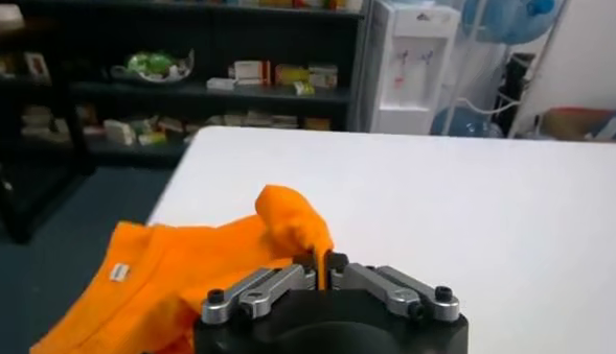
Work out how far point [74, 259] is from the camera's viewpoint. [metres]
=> 1.371 metres
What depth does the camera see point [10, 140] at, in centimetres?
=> 183.5 centimetres
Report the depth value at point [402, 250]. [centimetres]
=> 40.0 centimetres
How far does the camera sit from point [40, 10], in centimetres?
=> 162.3 centimetres
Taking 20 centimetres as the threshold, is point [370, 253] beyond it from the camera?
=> Yes
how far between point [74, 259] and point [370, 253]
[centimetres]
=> 143.7 centimetres
